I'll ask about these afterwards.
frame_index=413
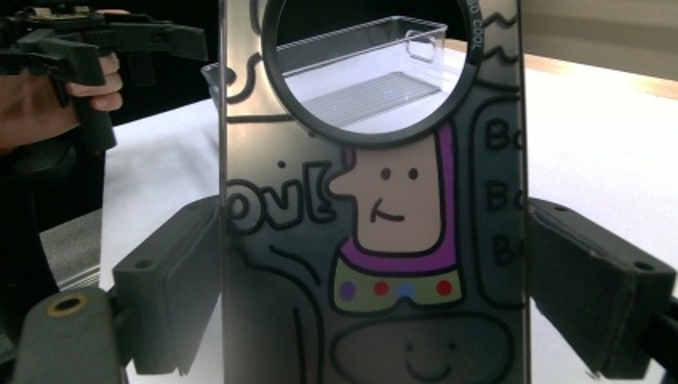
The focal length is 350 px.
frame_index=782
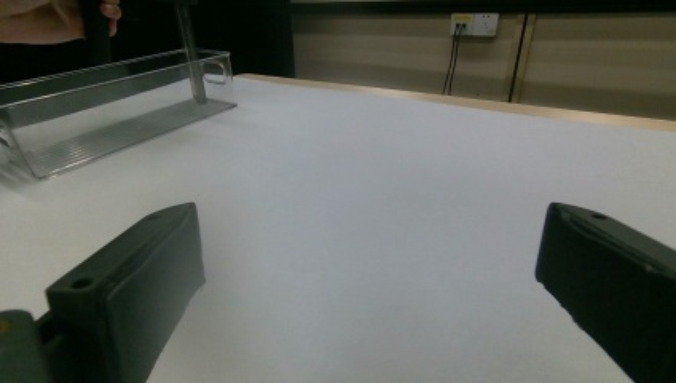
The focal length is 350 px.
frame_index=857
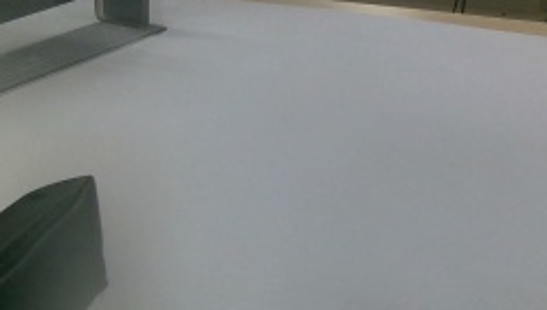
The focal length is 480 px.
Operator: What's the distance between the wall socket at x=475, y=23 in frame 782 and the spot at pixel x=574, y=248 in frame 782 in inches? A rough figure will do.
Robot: 60
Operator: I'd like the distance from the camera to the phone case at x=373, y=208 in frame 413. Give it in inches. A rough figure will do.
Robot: 3
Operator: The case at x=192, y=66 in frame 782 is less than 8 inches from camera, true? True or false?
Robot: False
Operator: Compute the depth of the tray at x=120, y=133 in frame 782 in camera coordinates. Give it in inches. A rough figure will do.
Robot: 15
